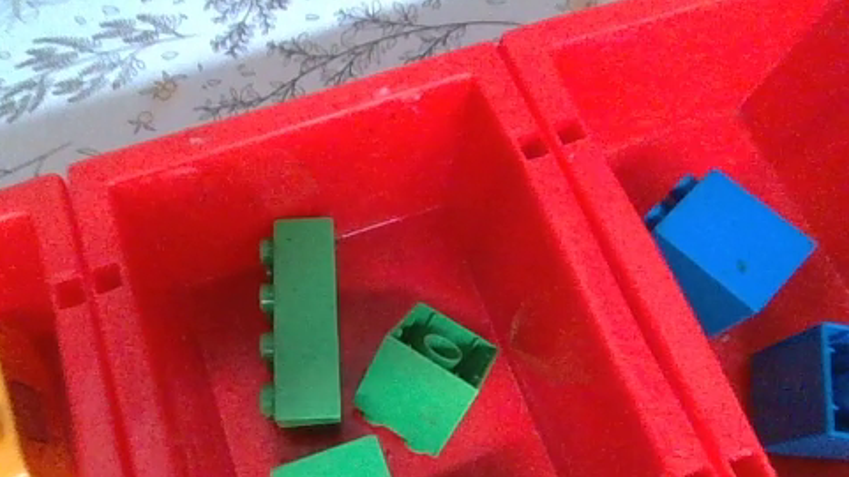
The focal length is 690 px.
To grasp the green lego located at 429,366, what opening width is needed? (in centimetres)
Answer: 3 cm
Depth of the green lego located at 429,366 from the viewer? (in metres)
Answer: 0.20 m
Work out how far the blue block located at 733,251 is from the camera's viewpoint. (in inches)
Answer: 8 in
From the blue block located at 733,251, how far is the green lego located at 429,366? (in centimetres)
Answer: 10 cm
